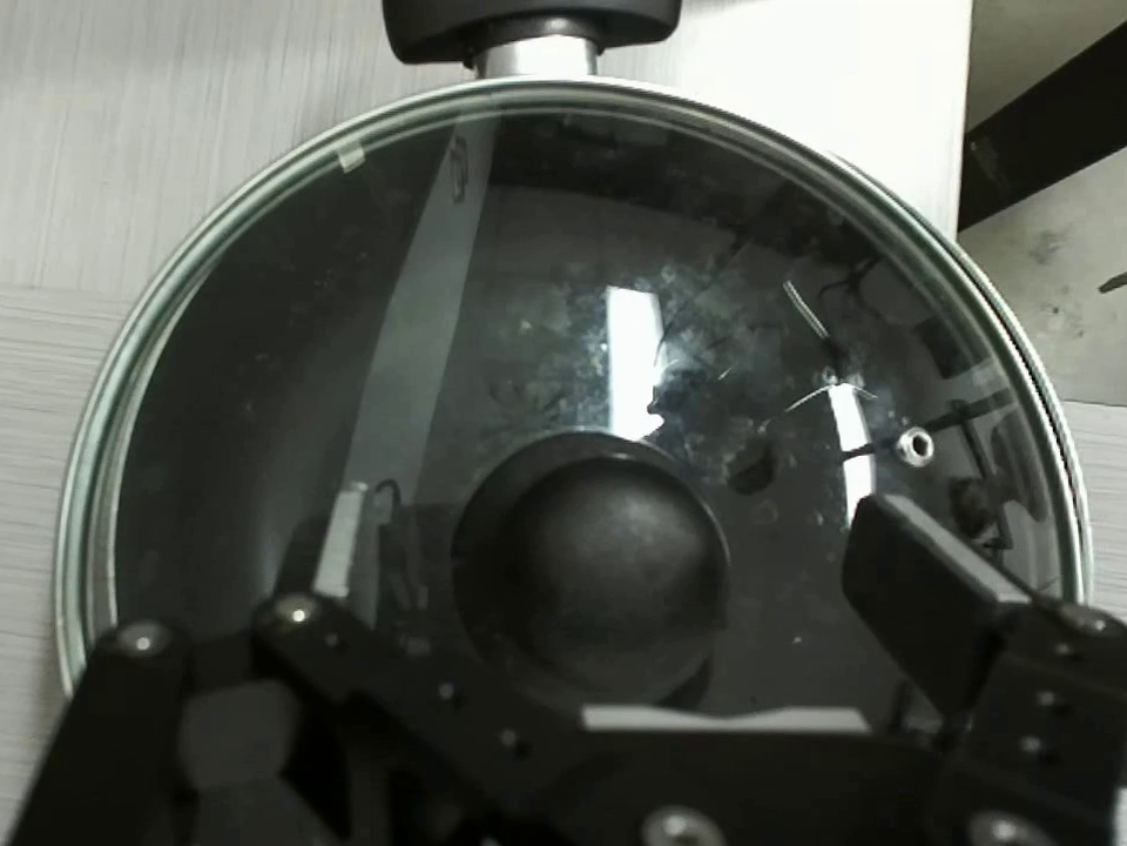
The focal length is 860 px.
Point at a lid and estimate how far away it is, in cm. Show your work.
Location: (282, 389)
Edge pixels: (129, 328), (1067, 459)
Span in the image = √((1067 − 129)² + (459 − 328)²) = 947 px
True span ≈ 23.4 cm
Distance = focal length × true span / span in the image = 860 × 23.4 / 947 = 21.3 cm
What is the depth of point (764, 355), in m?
0.230
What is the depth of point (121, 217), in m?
0.338
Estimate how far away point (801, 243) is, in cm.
23.0
